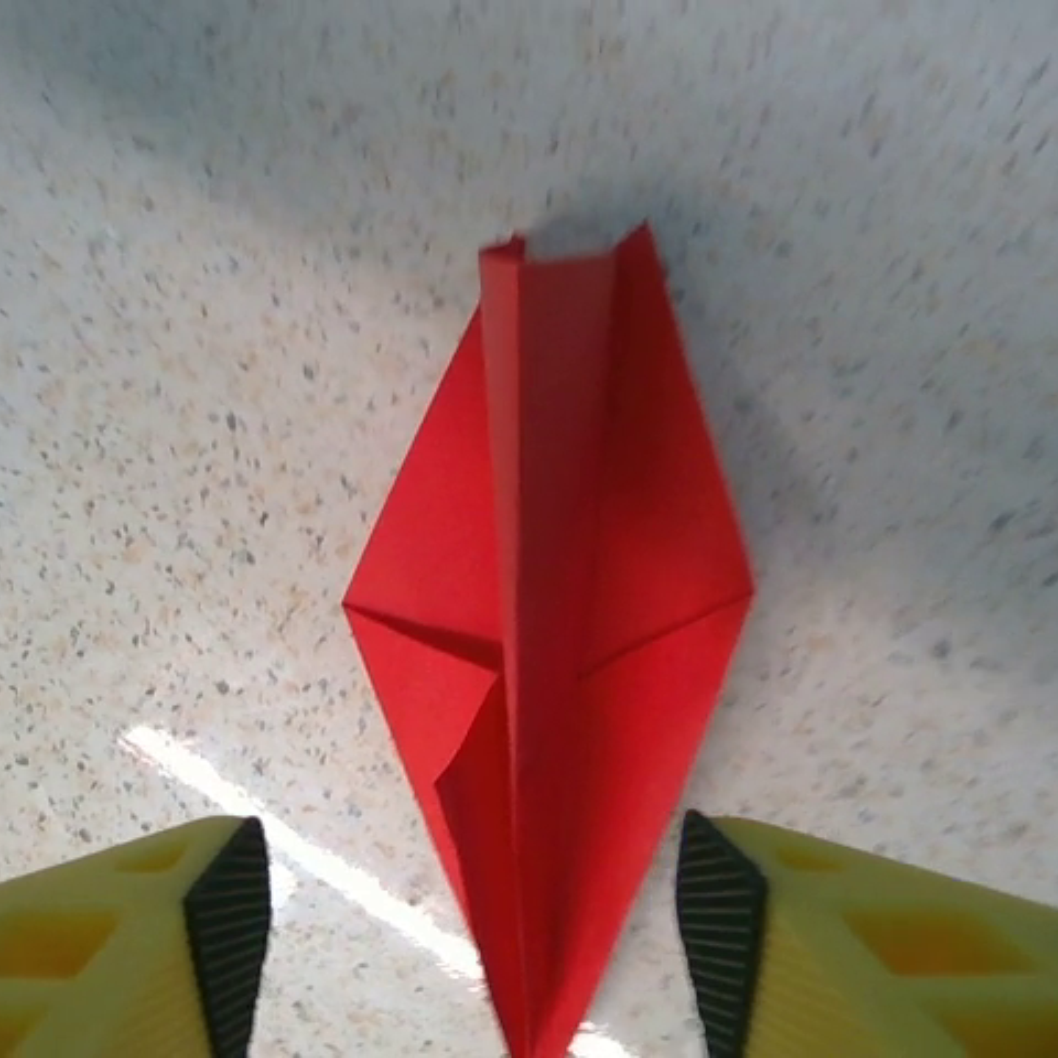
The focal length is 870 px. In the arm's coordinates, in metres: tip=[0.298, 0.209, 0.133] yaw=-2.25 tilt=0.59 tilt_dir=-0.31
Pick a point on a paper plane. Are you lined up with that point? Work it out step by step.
Paper plane: at (558, 642)
Where the gripper would land: (586, 727)
Error right in the image ~ -0.005 m
Error up in the image ~ 0.020 m
Image right, in the arm's axes = (cos(yaw), sin(yaw)) = (cos(-2.25), sin(-2.25)) = (-0.628, -0.778)
Image up, in the arm's axes = (-sin(yaw), cos(yaw)) = (0.778, -0.628)
Move = error right * image right + error up * image up = -0.005 * (-0.628, -0.778) + 0.020 * (0.778, -0.628) = (0.019, -0.009) m
Goal = tip + move = (0.298, 0.209) + (0.019, -0.009) = (0.317, 0.200) m
Distance to move = sqrt(0.019**2 + (-0.009)**2) = 0.021 m
Lined up (within 0.02 m)? 0.021 >= 0.02, so no
